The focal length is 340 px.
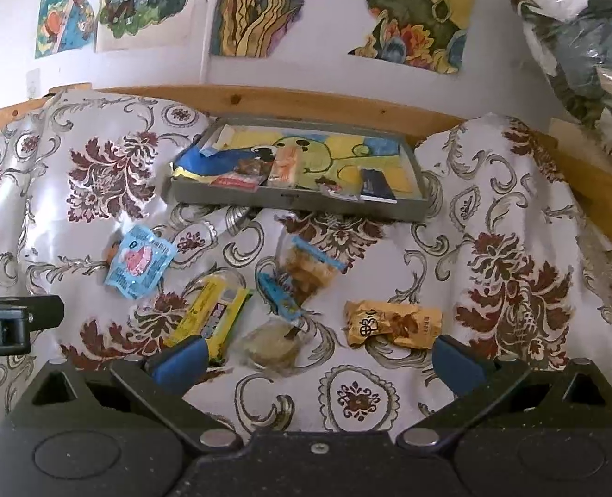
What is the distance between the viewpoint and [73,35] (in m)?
0.60

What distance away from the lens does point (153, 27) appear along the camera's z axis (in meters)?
0.60

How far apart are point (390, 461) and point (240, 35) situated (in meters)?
0.75

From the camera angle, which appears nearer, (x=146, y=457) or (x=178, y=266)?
(x=146, y=457)

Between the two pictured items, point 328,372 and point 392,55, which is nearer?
point 328,372

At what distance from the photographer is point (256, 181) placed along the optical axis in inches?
17.31

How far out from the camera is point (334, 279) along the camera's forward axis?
39.1cm

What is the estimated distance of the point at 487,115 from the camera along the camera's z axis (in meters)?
0.51

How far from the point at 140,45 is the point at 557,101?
37.93 inches

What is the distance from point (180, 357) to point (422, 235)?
0.39m

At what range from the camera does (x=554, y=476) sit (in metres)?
0.04

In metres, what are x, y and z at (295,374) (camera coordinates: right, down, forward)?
(-0.009, 0.102, 0.268)

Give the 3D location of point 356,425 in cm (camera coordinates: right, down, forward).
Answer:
(3.5, 12.5, 22.2)

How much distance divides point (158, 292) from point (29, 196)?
22.7 cm

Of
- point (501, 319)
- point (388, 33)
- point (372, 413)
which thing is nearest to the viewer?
point (372, 413)

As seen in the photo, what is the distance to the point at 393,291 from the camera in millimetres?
389

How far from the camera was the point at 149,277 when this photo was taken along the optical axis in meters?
0.36

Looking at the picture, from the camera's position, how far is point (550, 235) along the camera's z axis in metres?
0.34

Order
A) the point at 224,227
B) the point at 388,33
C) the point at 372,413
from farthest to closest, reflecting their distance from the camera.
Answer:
1. the point at 388,33
2. the point at 224,227
3. the point at 372,413

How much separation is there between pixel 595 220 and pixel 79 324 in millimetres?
719

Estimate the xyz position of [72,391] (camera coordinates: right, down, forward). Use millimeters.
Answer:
(-55, 33, 63)

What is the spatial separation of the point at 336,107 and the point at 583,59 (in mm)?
446

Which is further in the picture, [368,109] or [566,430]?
[368,109]
